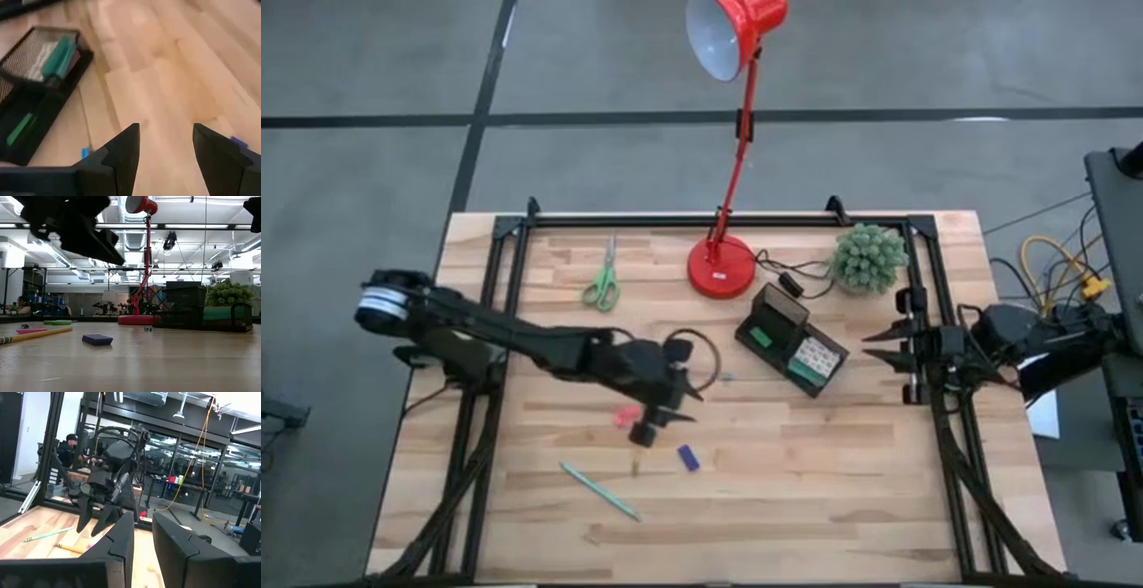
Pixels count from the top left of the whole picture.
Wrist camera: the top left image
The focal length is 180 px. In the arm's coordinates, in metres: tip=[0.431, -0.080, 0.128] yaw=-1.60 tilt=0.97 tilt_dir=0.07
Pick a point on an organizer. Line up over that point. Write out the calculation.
Organizer: pixel (24, 93)
Going straight down, the gripper lands at: (173, 174)
Error right in the picture ≈ -0.221 m
Error up in the picture ≈ 0.117 m
Picture right, in the arm's axes = (cos(yaw), sin(yaw)) = (cos(-1.60), sin(-1.60)) = (-0.029, -1.000)
Picture up, in the arm's axes = (-sin(yaw), cos(yaw)) = (1.000, -0.029)
Move = error right × picture right + error up × picture up = -0.221 × (-0.029, -1.000) + 0.117 × (1.000, -0.029) = (0.123, 0.218) m
New position = tip + move = (0.431, -0.080) + (0.123, 0.218) = (0.554, 0.138) m
Distance to move = √(0.123² + 0.218²) = 0.250 m
Lined up before moving (within 0.02 m)? 0.250 ≥ 0.02, so no
